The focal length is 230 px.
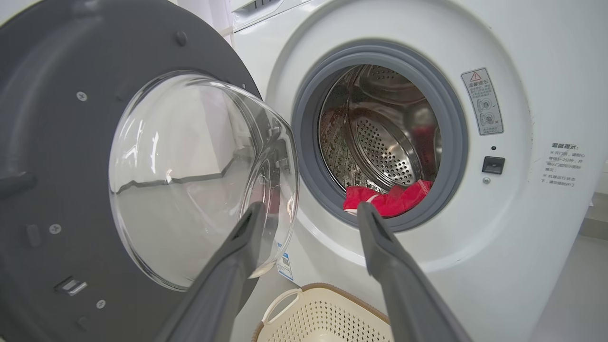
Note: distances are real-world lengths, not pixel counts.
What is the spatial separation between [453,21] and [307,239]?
0.499 metres

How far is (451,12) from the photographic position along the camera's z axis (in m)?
0.259

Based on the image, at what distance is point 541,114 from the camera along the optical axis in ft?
0.758

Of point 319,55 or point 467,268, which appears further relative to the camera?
point 319,55

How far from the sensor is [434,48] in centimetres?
29.1

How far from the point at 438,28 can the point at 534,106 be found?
141 mm

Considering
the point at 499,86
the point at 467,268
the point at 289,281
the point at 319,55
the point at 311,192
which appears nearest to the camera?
the point at 499,86

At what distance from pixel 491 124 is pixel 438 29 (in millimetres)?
136

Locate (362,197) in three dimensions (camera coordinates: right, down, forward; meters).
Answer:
(0.135, 0.060, 0.519)

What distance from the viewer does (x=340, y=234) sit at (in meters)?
0.521

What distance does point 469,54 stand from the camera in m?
0.268

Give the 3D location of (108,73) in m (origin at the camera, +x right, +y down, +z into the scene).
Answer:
(-0.171, -0.085, 0.196)

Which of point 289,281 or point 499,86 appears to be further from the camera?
point 289,281

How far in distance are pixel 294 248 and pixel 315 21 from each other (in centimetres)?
52.9

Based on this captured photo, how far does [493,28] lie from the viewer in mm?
235

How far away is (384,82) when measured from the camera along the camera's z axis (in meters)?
0.668

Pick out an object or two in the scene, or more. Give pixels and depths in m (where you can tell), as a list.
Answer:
- washing machine door [47, 142]
- basket [322, 314]: 0.549 m

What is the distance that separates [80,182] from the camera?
17.7 cm
